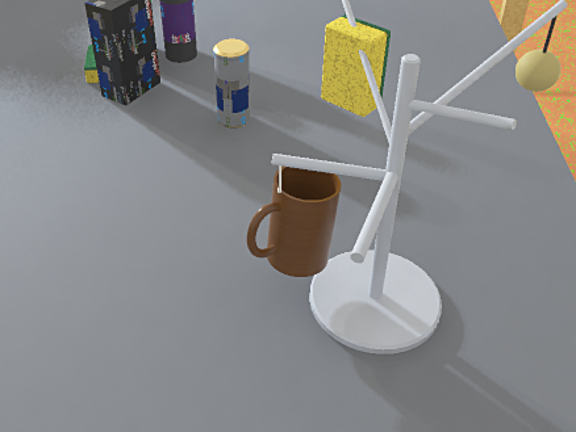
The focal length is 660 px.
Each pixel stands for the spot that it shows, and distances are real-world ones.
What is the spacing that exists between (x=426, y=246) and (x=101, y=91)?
0.60 metres

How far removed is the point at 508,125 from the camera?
0.55 m

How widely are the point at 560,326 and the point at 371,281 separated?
0.21m

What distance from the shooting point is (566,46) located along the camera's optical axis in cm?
251.6

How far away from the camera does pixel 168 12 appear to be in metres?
1.14

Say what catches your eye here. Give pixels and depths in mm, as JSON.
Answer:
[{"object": "box", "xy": [124, 42], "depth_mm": 1027}, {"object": "ball", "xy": [538, 70], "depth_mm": 677}, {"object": "bottle", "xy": [176, 3], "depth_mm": 1123}, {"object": "sponge", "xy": [349, 64], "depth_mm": 703}]

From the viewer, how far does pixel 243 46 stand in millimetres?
973

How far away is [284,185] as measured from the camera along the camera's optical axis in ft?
2.41

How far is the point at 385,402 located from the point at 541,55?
38.3 cm

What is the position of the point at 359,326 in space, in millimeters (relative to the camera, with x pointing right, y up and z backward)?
(78, -121, -746)

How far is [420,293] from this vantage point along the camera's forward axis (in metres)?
0.78

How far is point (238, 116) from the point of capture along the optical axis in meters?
1.03

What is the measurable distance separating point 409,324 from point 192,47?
2.270ft

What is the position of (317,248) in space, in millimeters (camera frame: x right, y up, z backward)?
(31, -35, -720)

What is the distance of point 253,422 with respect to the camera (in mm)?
671
